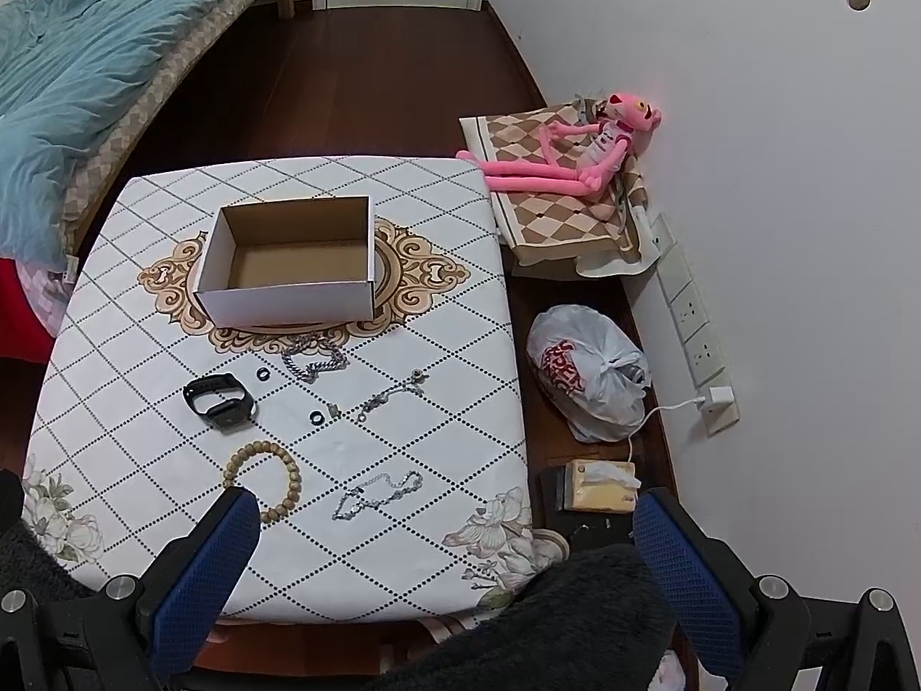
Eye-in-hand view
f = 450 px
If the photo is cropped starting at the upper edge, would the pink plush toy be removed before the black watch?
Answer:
yes
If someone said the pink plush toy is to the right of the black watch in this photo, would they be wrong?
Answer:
no
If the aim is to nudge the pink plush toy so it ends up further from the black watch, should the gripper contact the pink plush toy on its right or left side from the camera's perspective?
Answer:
left
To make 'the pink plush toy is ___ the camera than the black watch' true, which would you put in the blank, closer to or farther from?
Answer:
farther from
